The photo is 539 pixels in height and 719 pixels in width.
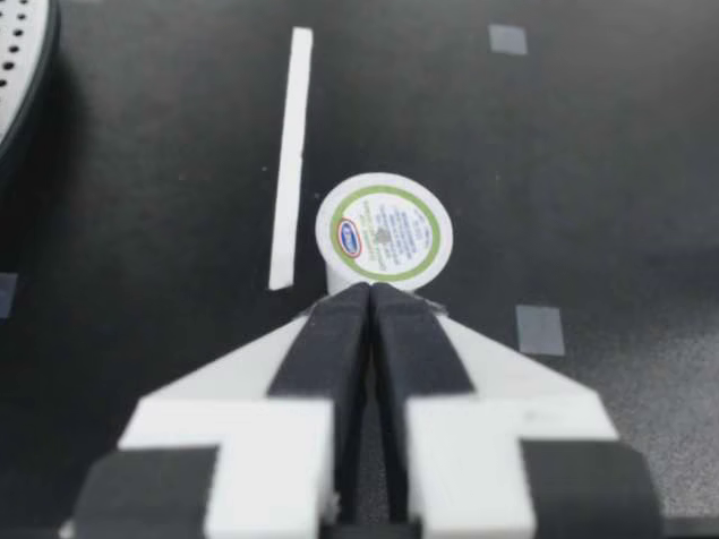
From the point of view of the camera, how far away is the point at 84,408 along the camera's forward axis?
257mm

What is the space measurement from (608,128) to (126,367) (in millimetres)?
244

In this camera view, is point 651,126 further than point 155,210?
Yes

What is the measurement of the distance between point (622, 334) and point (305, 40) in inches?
7.88

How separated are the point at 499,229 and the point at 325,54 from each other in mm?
120

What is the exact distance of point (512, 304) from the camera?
0.30 m

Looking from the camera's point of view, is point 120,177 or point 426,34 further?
point 426,34

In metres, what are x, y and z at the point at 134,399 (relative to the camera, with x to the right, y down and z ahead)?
(-0.080, 0.046, 0.261)

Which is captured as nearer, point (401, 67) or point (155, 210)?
point (155, 210)

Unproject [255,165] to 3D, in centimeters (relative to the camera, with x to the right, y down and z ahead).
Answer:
(-4.5, -4.5, 31.3)

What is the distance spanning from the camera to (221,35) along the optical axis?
345 millimetres

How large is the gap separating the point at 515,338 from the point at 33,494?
0.18m

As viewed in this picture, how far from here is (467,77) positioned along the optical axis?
1.150ft

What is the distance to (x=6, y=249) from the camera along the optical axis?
0.28 metres

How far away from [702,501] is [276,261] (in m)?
0.19

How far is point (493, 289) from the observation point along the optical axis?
0.978 feet

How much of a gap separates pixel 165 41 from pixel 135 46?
1.4 centimetres

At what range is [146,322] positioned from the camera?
274 millimetres

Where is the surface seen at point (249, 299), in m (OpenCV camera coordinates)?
(-0.043, 0.012, 0.284)

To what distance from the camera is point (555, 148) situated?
0.34 meters

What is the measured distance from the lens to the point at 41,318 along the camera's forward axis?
270 mm
